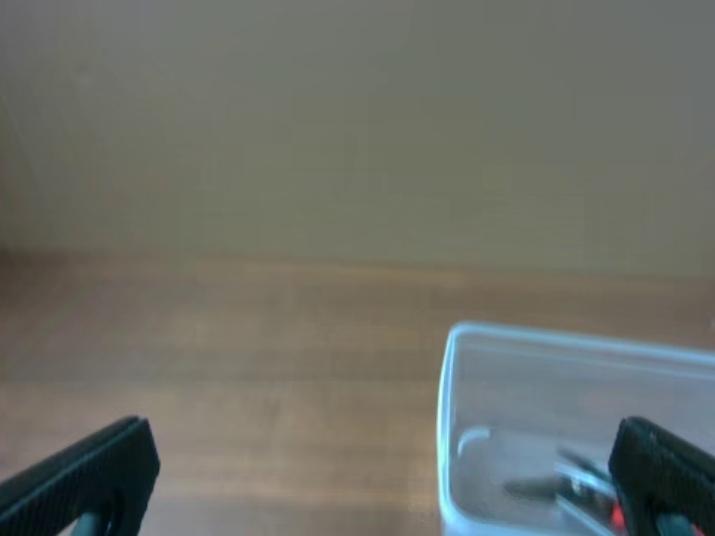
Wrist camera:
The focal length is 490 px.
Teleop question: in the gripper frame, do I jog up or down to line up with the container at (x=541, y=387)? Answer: Down.
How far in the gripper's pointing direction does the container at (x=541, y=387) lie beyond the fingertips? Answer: 27.6 cm.
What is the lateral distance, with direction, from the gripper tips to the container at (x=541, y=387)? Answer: Right by 13.9 cm.
